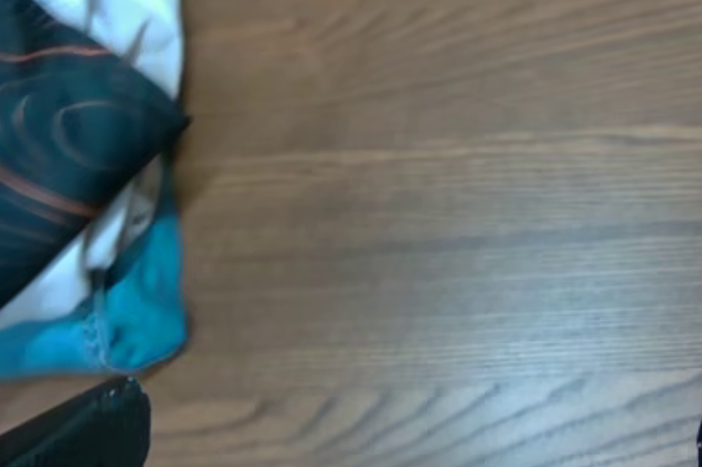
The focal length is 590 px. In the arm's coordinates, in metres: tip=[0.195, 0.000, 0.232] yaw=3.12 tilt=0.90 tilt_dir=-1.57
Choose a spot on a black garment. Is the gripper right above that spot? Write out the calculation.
Black garment: at (9, 123)
Spot straight below the gripper: (437, 460)
Offset right in the image: about -0.197 m
Offset up in the image: about 0.136 m
Image right, in the arm's axes = (cos(yaw), sin(yaw)) = (cos(3.12), sin(3.12)) = (-1.000, 0.022)
Image up, in the arm's axes = (-sin(yaw), cos(yaw)) = (-0.022, -1.000)
Move = offset right * image right + offset up * image up = -0.197 * (-1.000, 0.022) + 0.136 * (-0.022, -1.000) = (0.194, -0.140) m
Target = tip + move = (0.195, 0.000) + (0.194, -0.140) = (0.389, -0.140) m
Length of the move = sqrt(0.194^2 + (-0.140)^2) = 0.239 m
Lined up (within 0.02 m)? 0.239 >= 0.02, so no
